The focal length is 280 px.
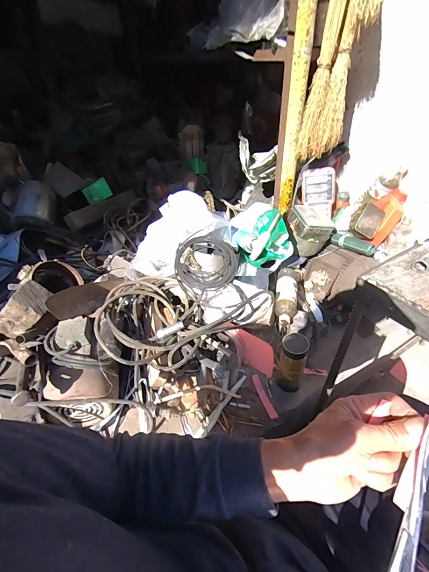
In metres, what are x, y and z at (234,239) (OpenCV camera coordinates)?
(0.073, -0.167, 1.017)

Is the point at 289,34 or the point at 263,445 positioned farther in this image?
the point at 289,34

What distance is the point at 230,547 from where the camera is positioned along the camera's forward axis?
1.013 ft

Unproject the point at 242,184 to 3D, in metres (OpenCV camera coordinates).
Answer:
(0.175, -0.638, 1.785)

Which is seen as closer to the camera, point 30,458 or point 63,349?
point 30,458

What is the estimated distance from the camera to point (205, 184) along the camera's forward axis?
1.681m

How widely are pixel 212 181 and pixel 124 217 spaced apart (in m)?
0.701

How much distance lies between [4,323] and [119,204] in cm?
72.7

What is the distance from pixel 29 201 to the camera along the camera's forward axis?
122.9 centimetres

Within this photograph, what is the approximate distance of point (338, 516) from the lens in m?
0.391

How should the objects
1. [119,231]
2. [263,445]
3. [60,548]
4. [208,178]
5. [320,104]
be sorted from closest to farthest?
[60,548] → [263,445] → [320,104] → [119,231] → [208,178]

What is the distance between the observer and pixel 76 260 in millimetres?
1109

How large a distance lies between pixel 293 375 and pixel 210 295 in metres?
0.327

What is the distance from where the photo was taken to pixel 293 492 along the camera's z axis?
278 millimetres

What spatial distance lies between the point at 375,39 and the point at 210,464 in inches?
46.63

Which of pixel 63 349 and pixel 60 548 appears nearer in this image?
pixel 60 548

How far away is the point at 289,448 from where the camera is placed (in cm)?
28.0

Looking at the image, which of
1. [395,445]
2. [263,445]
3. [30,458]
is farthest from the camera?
[263,445]

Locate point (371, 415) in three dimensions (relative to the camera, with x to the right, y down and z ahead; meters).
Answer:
(0.160, 0.132, 0.289)

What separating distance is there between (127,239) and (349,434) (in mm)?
1177

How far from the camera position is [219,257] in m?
0.898

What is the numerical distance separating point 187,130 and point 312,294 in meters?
1.258

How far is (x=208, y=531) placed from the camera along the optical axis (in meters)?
0.317
